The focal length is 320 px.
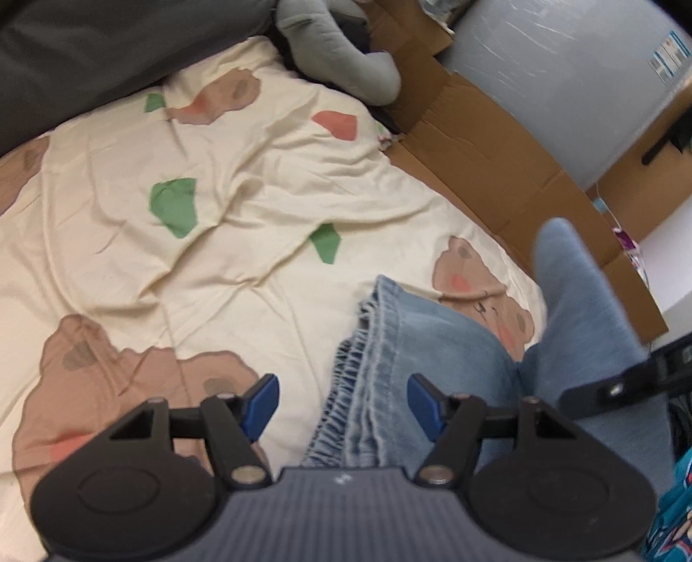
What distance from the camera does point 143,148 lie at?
0.262 m

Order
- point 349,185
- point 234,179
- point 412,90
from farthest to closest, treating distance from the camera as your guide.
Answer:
point 412,90
point 349,185
point 234,179

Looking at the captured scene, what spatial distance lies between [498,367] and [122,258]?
1.163 ft

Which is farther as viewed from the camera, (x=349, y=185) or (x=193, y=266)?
(x=349, y=185)

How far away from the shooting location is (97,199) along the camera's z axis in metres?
0.212

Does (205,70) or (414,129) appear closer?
(205,70)

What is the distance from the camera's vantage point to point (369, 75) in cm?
42.3

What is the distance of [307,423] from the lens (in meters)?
0.224

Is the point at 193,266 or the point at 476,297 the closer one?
the point at 193,266

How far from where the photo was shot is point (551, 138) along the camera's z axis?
48.5 cm

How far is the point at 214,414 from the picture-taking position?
79 mm

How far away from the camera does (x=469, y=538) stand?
0.040 meters

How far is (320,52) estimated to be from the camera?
1.218ft

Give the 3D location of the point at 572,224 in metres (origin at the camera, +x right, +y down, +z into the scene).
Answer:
(0.459, -0.158, 0.507)

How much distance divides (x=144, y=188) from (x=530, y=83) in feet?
2.248

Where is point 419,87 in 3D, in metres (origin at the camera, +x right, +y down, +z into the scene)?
(0.161, -0.453, 0.550)

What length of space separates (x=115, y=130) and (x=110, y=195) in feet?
0.394

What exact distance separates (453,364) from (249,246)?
0.214 m

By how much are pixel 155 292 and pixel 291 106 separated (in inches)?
12.09

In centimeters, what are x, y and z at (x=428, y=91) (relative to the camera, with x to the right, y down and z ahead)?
(17.8, -44.3, 54.6)

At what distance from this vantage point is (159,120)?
0.960ft

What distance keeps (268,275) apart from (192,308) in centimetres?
7.7

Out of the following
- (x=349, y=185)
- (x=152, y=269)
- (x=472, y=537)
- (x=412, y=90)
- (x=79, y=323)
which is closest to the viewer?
(x=472, y=537)
